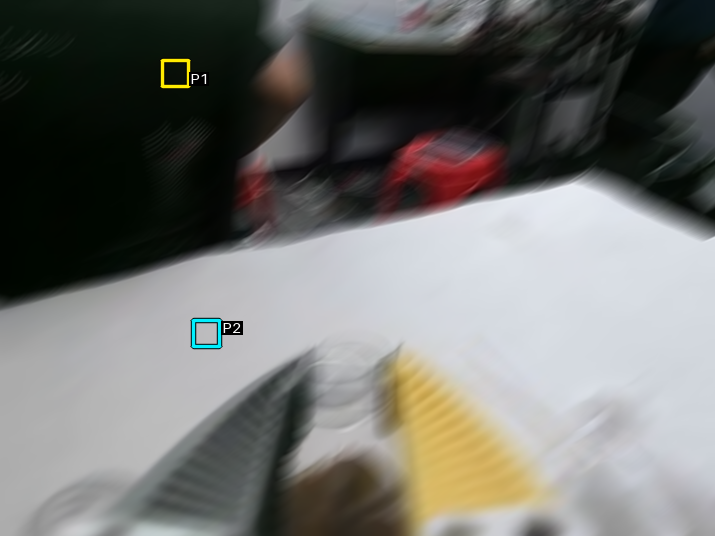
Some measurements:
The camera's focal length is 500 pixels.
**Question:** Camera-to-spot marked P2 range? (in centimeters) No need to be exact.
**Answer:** 28 cm

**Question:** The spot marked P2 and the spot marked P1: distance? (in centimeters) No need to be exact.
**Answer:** 22 cm

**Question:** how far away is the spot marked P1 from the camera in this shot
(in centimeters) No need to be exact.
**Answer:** 39 cm

